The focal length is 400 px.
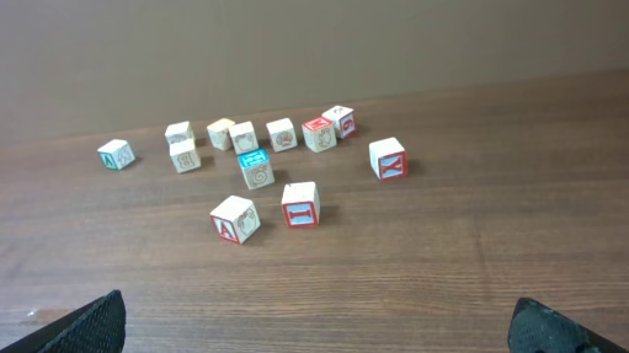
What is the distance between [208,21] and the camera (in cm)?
55.3

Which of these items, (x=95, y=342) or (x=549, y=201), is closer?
(x=95, y=342)

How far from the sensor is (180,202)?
447 mm

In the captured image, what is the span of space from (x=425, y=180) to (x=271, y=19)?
31.2 cm

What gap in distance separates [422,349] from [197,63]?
0.500 meters

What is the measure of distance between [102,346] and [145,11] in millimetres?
571

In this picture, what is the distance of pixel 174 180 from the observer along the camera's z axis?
0.492 m

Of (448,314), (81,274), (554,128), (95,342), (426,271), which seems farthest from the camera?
(554,128)

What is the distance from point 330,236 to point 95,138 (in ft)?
1.617

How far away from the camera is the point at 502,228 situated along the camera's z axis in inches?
12.82

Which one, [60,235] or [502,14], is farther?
[502,14]

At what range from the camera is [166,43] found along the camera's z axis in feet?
1.895

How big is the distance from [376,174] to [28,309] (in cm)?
34.4

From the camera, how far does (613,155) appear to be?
0.376m

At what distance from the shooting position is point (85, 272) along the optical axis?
14.80 inches

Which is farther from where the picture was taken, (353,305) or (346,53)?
(346,53)

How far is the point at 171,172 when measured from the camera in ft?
1.669

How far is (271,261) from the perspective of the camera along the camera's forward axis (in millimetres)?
343

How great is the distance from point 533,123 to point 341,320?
32.8 cm

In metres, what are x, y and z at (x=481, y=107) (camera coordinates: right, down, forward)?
(0.213, -0.088, 0.504)

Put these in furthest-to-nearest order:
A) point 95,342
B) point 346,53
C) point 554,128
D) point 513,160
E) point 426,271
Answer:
1. point 346,53
2. point 554,128
3. point 513,160
4. point 426,271
5. point 95,342

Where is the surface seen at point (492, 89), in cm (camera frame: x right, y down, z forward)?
(24.5, -12.0, 54.1)

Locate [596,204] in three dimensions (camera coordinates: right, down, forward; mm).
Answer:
(235, 24, 328)
